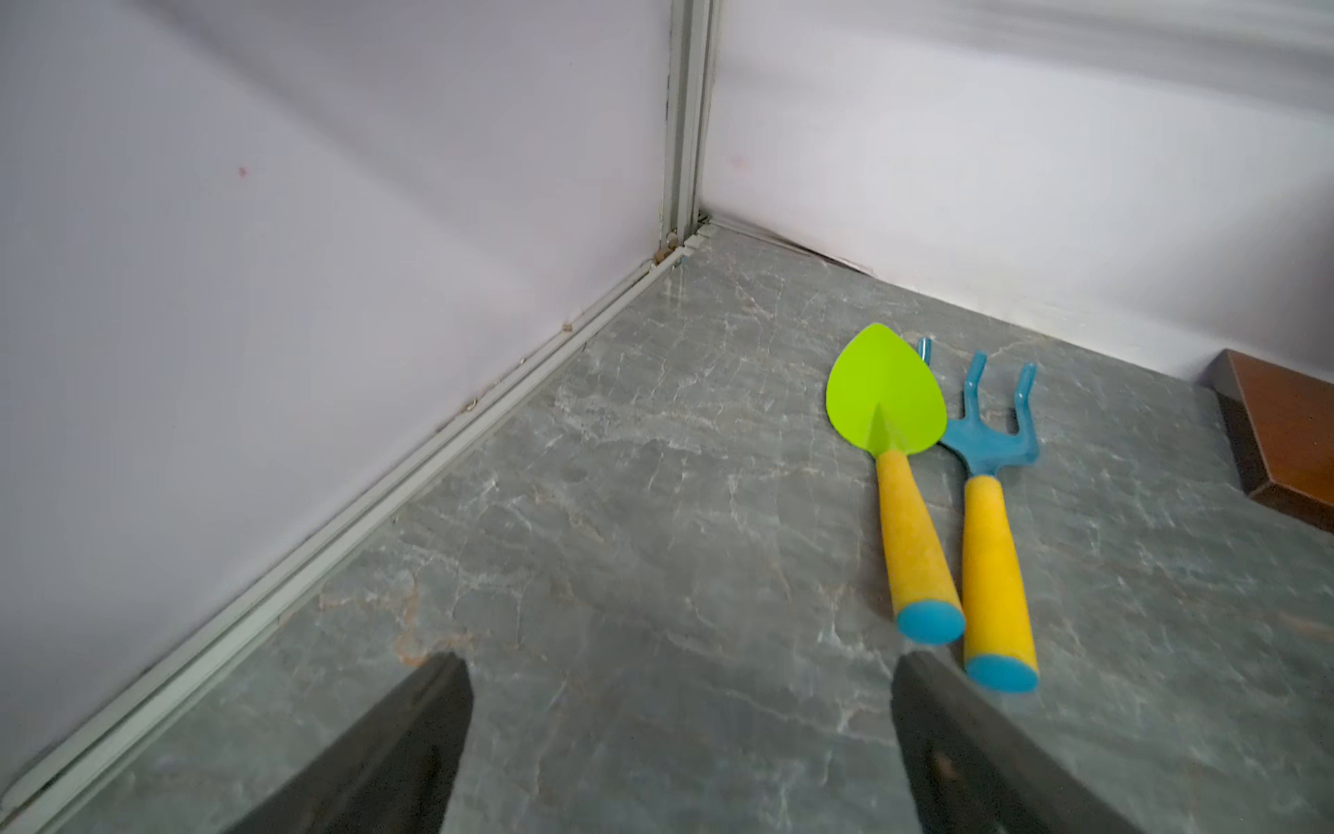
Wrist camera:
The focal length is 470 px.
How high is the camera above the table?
about 8 inches
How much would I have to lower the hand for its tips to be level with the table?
about 4 inches
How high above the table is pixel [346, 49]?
about 6 inches
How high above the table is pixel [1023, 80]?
about 6 inches
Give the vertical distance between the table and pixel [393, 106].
about 5 inches
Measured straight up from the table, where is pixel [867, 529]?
about 0 inches
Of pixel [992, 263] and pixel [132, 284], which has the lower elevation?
pixel [992, 263]
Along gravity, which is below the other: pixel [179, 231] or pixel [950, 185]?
pixel [950, 185]
